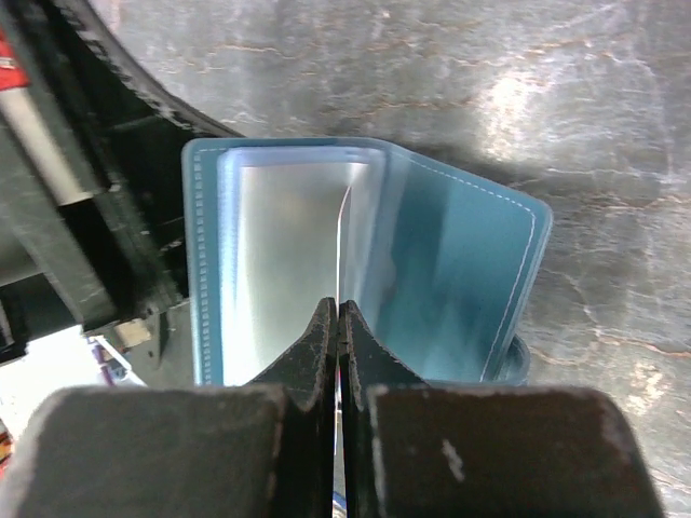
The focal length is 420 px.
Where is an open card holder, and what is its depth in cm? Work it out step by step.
Pixel: (464, 270)
Opposite edges: (190, 262), (541, 257)
Size in pixels = √((541 − 190)² + (262 − 257)²) = 351 px
Real size ≈ 10.7 cm
Depth = focal length × real size ÷ size in pixels = 420 × 10.7 ÷ 351 = 12.8 cm
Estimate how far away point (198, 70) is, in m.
0.225
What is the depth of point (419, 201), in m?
0.152
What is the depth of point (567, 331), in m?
0.148
